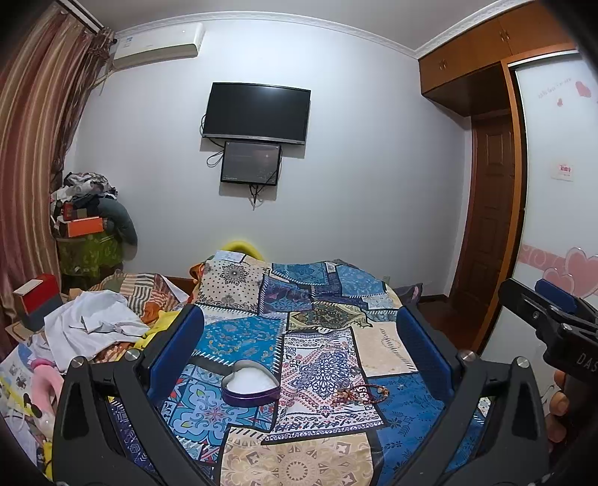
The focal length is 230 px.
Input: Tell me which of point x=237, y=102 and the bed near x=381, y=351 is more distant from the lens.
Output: Point x=237, y=102
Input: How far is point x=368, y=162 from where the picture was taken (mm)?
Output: Approximately 1678 mm
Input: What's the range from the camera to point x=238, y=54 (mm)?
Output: Approximately 1316 mm
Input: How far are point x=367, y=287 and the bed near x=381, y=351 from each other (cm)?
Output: Approximately 50.7 cm
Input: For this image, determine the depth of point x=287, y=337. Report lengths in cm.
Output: Approximately 51.1 cm
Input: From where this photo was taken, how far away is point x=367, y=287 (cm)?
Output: Approximately 94.2 cm
